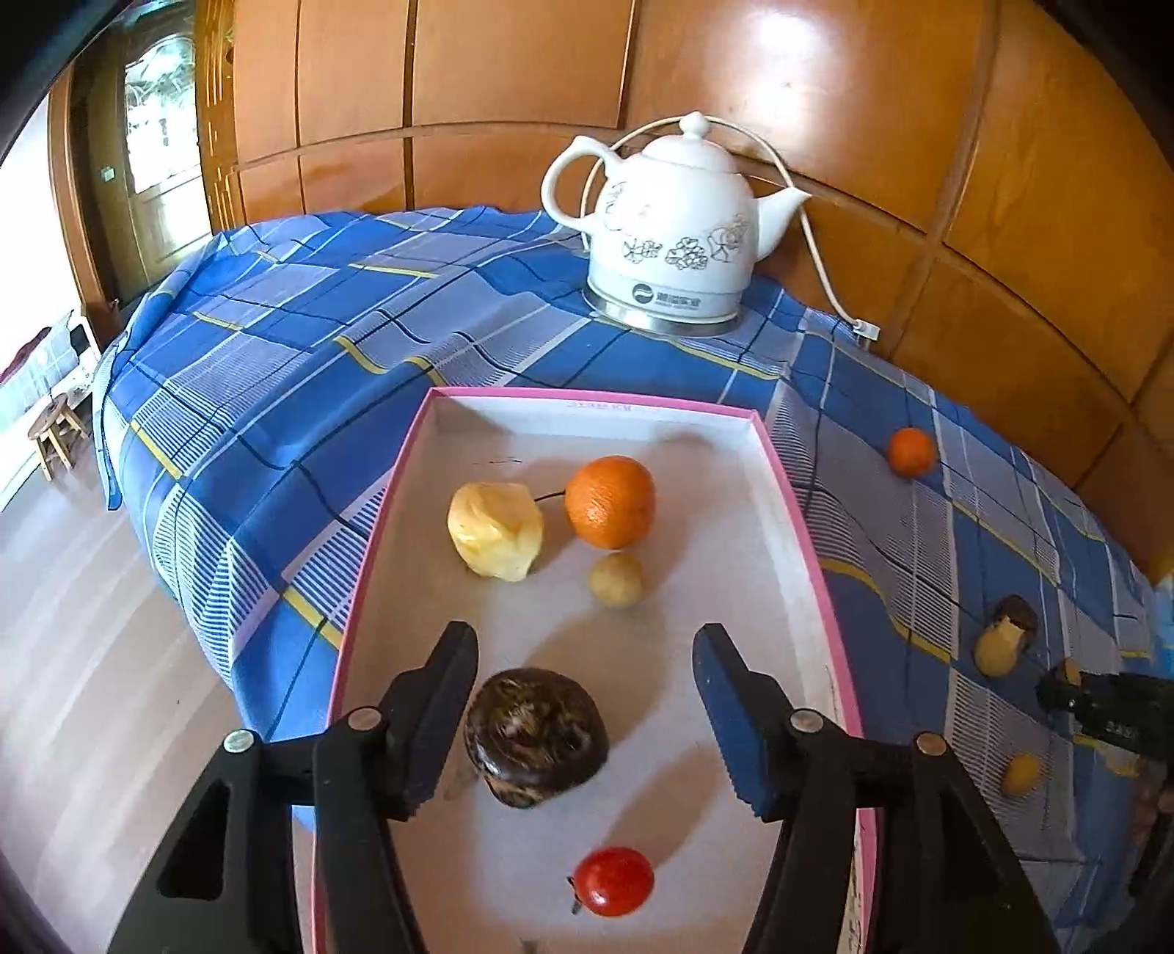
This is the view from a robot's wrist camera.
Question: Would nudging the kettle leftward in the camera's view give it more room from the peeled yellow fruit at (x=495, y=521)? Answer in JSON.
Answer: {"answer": "no"}

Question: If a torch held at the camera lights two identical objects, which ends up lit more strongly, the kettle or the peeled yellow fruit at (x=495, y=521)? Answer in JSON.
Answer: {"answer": "the peeled yellow fruit"}

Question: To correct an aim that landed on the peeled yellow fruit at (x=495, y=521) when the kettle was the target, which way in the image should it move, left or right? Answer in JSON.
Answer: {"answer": "right"}

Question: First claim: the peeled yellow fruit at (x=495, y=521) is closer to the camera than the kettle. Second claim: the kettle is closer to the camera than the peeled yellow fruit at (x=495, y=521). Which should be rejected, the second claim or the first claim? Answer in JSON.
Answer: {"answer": "the second claim"}

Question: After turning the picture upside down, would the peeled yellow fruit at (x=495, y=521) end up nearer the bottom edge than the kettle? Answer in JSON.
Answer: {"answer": "no"}

